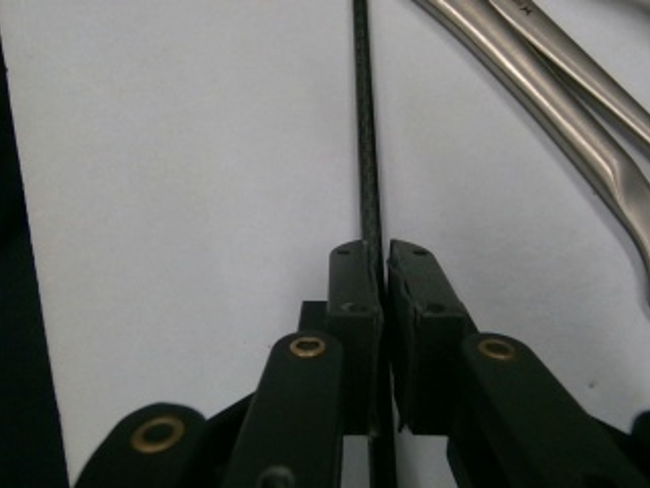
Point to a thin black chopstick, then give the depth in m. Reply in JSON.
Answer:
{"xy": [368, 123], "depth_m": 0.126}

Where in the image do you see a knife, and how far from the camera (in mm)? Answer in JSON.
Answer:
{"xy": [634, 192], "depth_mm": 113}

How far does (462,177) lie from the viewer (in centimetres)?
12.0

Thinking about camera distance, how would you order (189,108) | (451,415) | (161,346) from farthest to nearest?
(189,108) → (161,346) → (451,415)

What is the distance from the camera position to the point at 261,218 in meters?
0.118

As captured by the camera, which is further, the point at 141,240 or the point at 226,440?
the point at 141,240

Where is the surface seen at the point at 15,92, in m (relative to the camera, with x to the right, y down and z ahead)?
(-0.093, -0.045, 0.133)

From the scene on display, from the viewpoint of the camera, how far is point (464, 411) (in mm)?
70

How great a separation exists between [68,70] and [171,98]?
1.37 inches

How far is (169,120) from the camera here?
12.8 cm

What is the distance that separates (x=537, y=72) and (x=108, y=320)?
0.134 meters

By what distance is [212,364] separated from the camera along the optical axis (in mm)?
107

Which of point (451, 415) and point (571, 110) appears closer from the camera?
point (451, 415)

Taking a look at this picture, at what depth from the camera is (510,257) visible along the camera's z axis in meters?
0.113

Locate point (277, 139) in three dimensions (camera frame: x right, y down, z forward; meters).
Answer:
(-0.013, -0.030, 0.125)

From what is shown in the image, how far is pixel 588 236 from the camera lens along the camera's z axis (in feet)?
0.374

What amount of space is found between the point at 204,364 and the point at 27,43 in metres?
0.116

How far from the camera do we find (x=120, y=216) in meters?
0.119

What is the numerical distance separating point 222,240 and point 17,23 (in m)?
0.102
